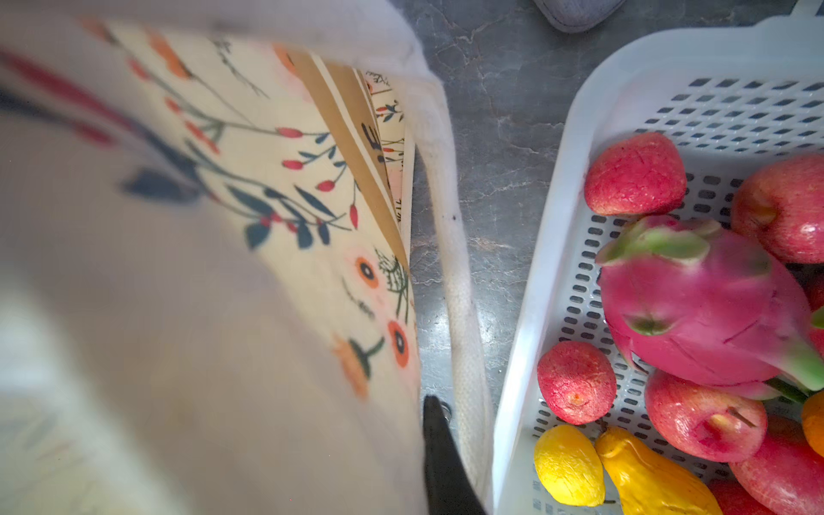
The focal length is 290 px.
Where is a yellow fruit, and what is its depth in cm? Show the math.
Location: (568, 464)
Endpoints: (541, 482), (597, 456)
Apparent size = √((597 − 541)² + (482 − 456)²) = 62 px
Actual size ≈ 5.1 cm
Distance from the camera = focal length × actual size / apparent size = 290 × 5.1 / 62 = 23.9 cm
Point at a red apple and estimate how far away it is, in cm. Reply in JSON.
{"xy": [710, 422], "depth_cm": 19.6}
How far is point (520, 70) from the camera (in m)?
0.233
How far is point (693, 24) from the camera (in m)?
0.196
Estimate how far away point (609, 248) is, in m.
0.194
